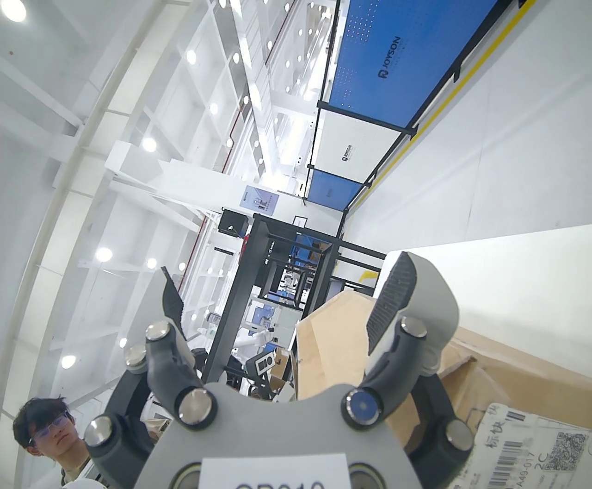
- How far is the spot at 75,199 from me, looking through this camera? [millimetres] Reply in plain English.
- The distance between the lens and the spot at 75,199 is 2446 mm.
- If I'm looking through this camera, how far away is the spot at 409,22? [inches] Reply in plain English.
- The camera is separated from the spot at 409,22 by 58.4 in.
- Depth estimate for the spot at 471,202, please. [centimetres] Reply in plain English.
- The spot at 471,202 sits 122.0 cm from the camera.
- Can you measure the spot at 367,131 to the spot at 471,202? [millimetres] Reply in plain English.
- The Euclidean distance from the spot at 367,131 to the spot at 471,202 measures 1808 mm.
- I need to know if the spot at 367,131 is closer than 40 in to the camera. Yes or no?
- no
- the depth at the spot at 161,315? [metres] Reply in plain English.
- The spot at 161,315 is at a depth of 0.089 m.
